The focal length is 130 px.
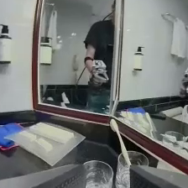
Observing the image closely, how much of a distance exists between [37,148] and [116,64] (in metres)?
0.39

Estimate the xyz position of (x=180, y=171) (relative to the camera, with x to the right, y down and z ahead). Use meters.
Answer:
(0.185, 0.171, 0.210)

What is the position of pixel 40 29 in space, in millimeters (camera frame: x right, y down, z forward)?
(-251, -297, 543)

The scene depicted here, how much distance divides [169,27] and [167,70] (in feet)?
1.38

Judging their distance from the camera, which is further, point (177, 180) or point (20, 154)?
point (20, 154)

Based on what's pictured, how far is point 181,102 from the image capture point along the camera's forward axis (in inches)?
53.00

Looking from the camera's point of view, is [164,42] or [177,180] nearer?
[177,180]

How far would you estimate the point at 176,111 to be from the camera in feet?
4.00

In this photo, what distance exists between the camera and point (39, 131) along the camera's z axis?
489mm

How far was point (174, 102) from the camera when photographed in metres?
1.24

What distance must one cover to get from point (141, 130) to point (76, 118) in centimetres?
28.0

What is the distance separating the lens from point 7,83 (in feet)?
1.76

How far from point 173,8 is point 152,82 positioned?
818 millimetres

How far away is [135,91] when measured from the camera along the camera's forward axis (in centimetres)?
91.7

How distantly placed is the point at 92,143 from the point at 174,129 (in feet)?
1.65

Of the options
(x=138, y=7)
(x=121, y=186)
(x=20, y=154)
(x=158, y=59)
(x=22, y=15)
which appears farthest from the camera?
(x=158, y=59)

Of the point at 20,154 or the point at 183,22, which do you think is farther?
the point at 183,22

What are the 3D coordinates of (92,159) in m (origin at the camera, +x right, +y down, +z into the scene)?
(-0.008, 0.229, 0.408)

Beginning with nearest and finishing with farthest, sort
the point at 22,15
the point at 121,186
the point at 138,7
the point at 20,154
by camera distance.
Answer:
the point at 121,186 < the point at 20,154 < the point at 22,15 < the point at 138,7

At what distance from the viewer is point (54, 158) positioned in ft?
1.18

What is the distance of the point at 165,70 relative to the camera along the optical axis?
3.458ft

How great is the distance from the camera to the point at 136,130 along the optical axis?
34.9 cm

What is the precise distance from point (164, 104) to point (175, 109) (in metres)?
0.22
